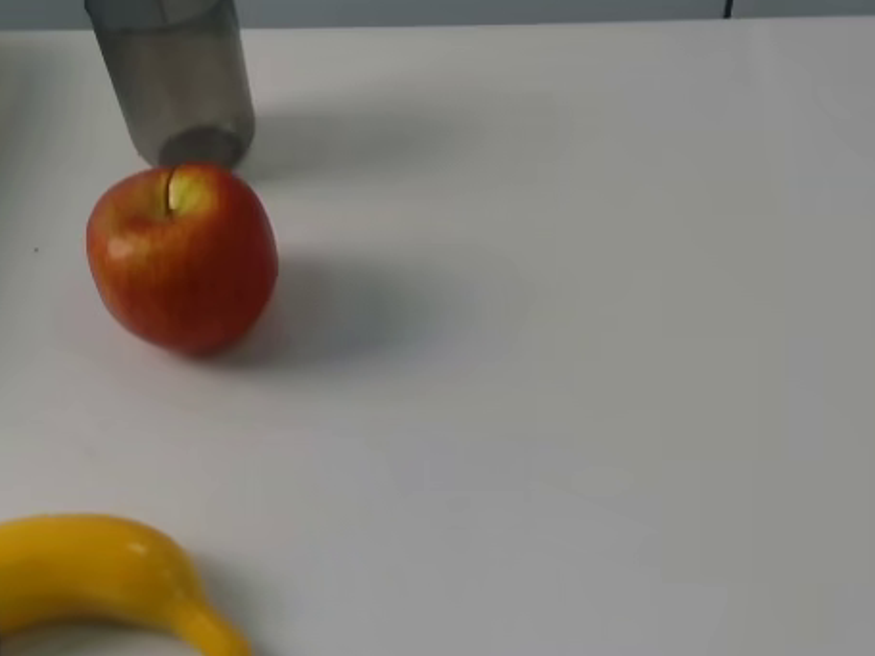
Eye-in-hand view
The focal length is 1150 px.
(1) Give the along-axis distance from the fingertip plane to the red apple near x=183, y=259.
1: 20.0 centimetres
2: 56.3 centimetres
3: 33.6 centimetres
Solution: 3
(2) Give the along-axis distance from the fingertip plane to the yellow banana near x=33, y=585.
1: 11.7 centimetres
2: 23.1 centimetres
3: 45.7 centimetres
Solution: 2
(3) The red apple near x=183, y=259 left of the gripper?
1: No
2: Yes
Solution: 2
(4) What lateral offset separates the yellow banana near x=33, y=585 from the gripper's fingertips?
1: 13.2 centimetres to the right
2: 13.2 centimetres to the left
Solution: 2
